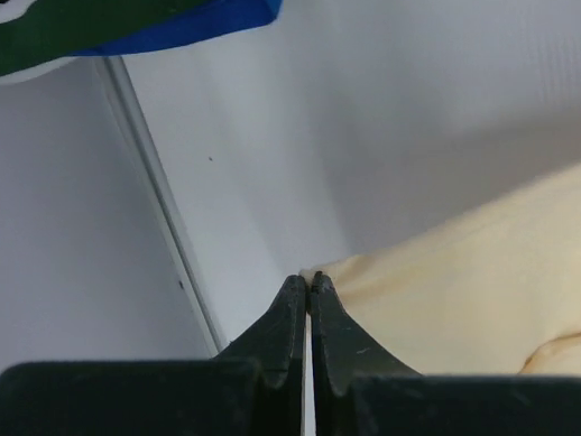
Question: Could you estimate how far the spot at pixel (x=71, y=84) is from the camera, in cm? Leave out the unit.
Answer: 37.8

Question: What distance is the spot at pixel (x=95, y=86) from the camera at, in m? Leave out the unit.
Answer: 0.390

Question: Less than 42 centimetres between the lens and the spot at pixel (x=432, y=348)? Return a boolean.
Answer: True

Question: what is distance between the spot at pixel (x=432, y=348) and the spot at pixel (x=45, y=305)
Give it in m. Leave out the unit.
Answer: 0.272

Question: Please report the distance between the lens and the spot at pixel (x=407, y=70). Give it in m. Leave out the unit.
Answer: 0.291

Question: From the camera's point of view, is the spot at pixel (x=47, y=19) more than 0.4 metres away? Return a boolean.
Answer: False

